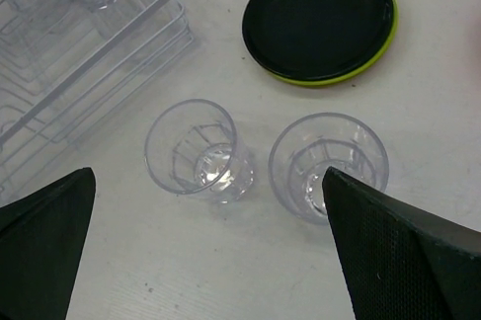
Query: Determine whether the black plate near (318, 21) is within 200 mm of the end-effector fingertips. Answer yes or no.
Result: no
